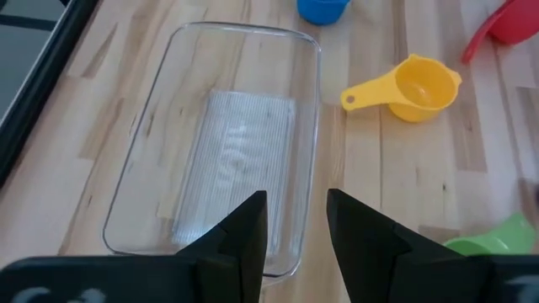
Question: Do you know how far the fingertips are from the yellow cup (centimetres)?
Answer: 32.9

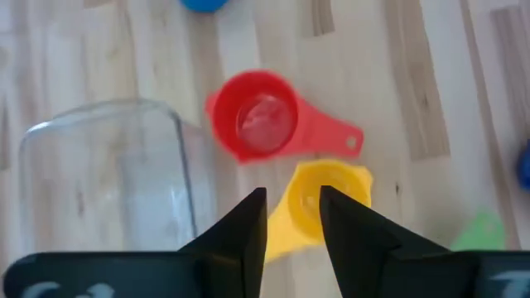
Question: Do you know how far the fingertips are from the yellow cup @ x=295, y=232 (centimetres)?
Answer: 14.5

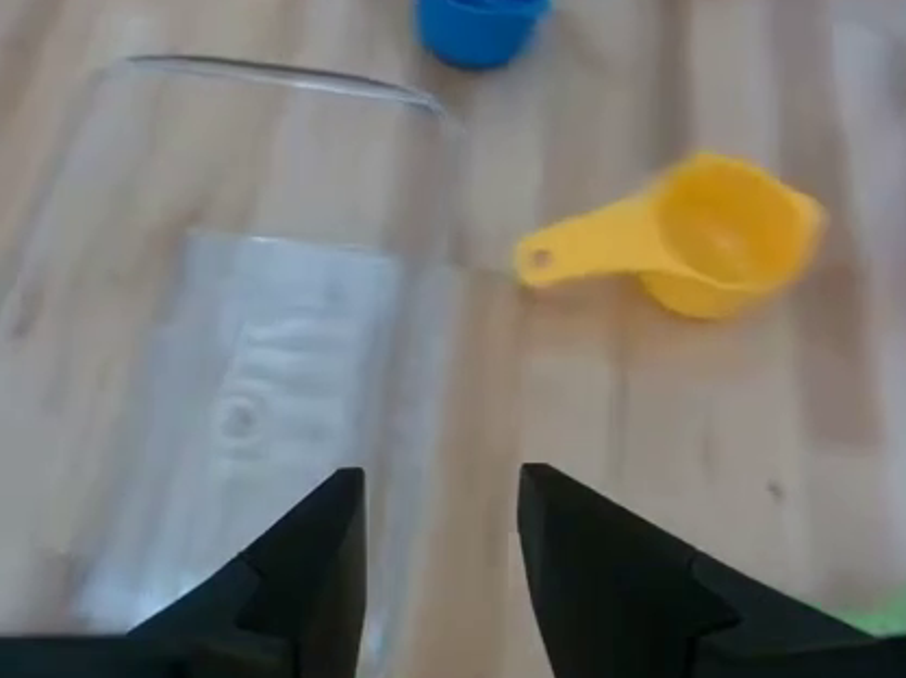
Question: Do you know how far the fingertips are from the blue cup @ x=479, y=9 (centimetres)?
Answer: 35.6

